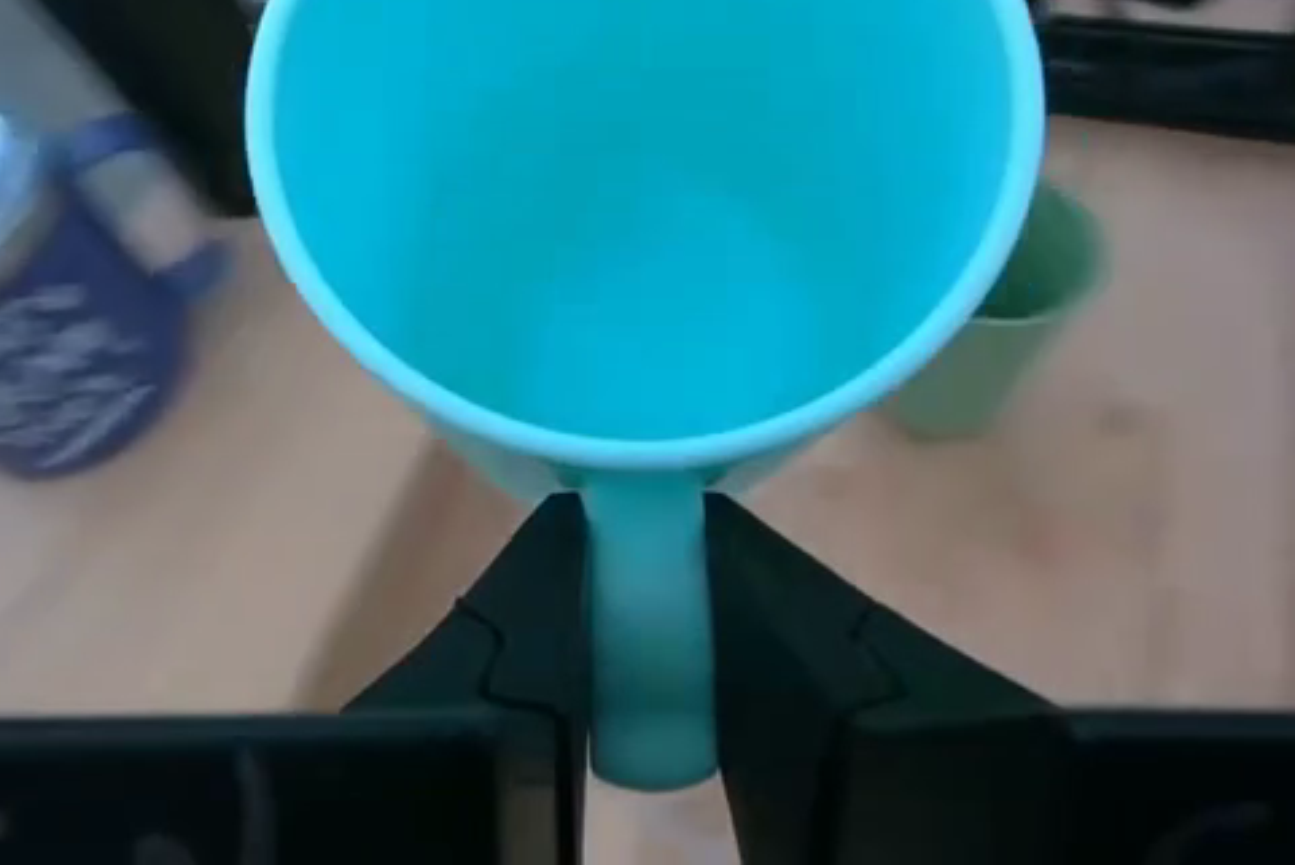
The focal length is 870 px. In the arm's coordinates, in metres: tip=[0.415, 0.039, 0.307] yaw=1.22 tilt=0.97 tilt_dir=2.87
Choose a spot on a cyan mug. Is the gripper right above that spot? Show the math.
Cyan mug: at (647, 119)
Going straight down, the gripper lands at: (641, 540)
Gap right in the image: about 0.005 m
Gap up in the image: about 0.072 m
Image right, in the arm's axes = (cos(yaw), sin(yaw)) = (cos(1.22), sin(1.22)) = (0.344, 0.939)
Image up, in the arm's axes = (-sin(yaw), cos(yaw)) = (-0.939, 0.344)
Move = gap right * image right + gap up * image up = 0.005 * (0.344, 0.939) + 0.072 * (-0.939, 0.344) = (-0.066, 0.029) m
Target = tip + move = (0.415, 0.039) + (-0.066, 0.029) = (0.349, 0.068) m
Distance to move = sqrt((-0.066)^2 + 0.029^2) = 0.072 m
Lined up (within 0.02 m)? 0.072 >= 0.02, so no
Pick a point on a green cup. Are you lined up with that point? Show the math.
Green cup: at (946, 405)
Going straight down, the gripper lands at: (641, 540)
Gap right in the image: about 0.137 m
Gap up in the image: about 0.177 m
Image right, in the arm's axes = (cos(yaw), sin(yaw)) = (cos(1.22), sin(1.22)) = (0.344, 0.939)
Image up, in the arm's axes = (-sin(yaw), cos(yaw)) = (-0.939, 0.344)
Move = gap right * image right + gap up * image up = 0.137 * (0.344, 0.939) + 0.177 * (-0.939, 0.344) = (-0.119, 0.190) m
Target = tip + move = (0.415, 0.039) + (-0.119, 0.190) = (0.296, 0.229) m
Distance to move = sqrt((-0.119)^2 + 0.190^2) = 0.224 m
Lined up (within 0.02 m)? 0.224 >= 0.02, so no
